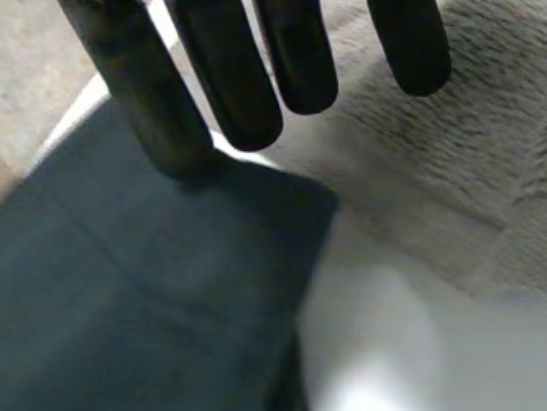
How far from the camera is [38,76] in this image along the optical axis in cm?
62.3

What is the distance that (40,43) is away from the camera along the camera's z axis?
2.028 feet

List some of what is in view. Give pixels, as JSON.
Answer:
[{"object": "dark navy folded cloth", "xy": [87, 367]}]

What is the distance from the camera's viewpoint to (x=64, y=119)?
0.62 m

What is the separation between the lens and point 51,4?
0.62 meters
